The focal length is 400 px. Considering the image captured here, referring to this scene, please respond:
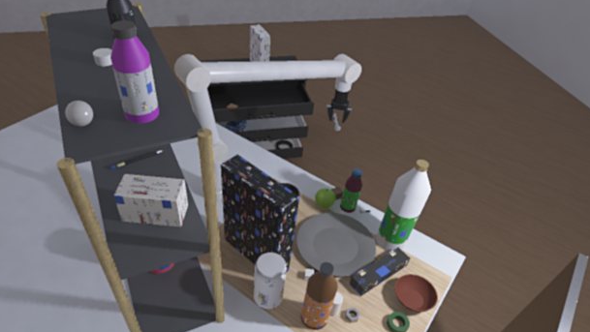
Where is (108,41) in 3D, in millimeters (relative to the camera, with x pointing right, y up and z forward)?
(-367, 245, 794)

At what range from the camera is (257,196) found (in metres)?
0.935

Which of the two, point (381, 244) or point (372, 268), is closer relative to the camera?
point (372, 268)

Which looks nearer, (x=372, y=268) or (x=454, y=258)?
(x=372, y=268)

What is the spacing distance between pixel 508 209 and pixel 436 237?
20.56 inches

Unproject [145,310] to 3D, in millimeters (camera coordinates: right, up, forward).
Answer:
(-377, -366, 977)

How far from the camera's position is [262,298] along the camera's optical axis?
98.7cm

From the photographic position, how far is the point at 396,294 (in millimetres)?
1047

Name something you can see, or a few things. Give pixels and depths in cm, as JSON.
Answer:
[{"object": "box", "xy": [379, 271], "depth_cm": 109.6}, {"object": "jar", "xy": [269, 280], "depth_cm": 93.2}, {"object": "bottle", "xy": [404, 207], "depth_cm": 107.6}]

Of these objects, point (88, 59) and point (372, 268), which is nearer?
point (88, 59)

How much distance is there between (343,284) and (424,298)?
0.217m

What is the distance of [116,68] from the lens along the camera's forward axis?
0.549m

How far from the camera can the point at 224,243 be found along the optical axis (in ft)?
3.819

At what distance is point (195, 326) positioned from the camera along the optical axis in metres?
0.958

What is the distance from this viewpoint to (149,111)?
1.974 feet

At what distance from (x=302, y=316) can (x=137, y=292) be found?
434 mm

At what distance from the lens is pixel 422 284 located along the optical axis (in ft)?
3.603

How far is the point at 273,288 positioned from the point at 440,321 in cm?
113.7
